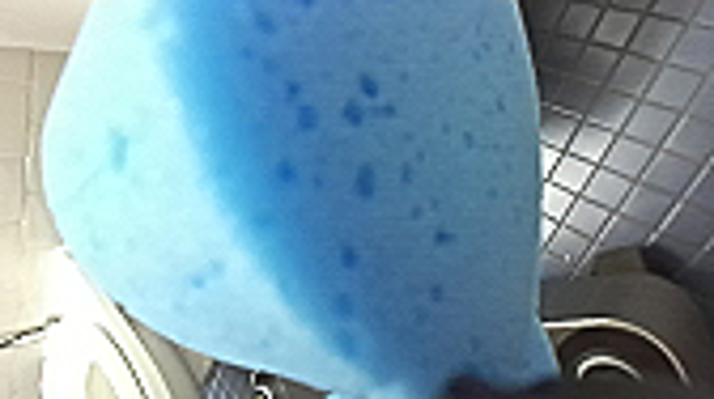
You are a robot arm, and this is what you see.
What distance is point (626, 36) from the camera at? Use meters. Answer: 0.486 m
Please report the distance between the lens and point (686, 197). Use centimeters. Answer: 46.4 cm
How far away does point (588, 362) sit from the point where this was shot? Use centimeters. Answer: 33.3 cm
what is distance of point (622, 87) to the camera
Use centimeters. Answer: 49.4 cm
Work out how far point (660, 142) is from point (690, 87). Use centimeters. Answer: 7.1 cm
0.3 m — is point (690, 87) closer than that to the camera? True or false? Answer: False
